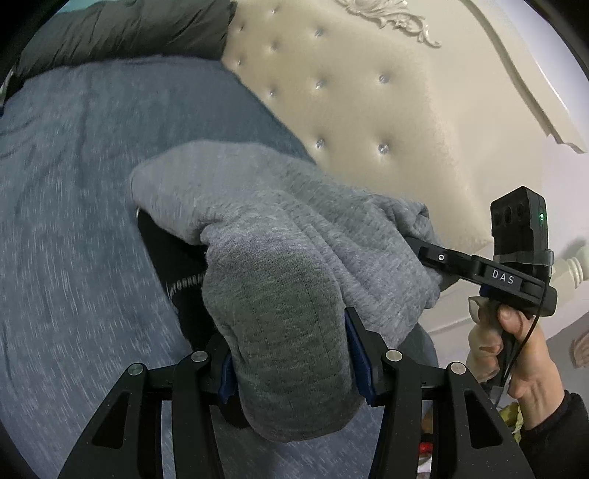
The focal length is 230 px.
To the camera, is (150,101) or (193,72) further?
(193,72)

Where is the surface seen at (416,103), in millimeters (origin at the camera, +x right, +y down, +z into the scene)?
(219, -254, 296)

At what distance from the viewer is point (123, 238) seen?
0.21m

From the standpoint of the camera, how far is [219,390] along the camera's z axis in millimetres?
66

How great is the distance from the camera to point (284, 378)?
8.3 cm

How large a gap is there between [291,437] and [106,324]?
20.0 centimetres

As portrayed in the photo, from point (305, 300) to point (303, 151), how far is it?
1.406ft

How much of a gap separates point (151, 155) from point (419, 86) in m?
0.46

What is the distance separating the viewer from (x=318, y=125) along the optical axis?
435mm

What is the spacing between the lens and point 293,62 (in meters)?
0.40

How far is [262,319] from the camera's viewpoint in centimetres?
8.9

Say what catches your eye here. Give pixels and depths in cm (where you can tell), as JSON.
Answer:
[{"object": "dark garment", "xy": [173, 258]}, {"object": "grey sweater", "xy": [265, 236], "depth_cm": 10.5}, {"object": "bed", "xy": [74, 184]}]

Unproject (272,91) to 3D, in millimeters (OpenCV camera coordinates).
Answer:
(-50, -386, 465)

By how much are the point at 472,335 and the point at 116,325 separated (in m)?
0.41

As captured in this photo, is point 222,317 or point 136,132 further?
point 136,132

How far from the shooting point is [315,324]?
91 millimetres

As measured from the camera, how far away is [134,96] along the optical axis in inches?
11.93

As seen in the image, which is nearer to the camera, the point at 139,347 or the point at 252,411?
the point at 252,411
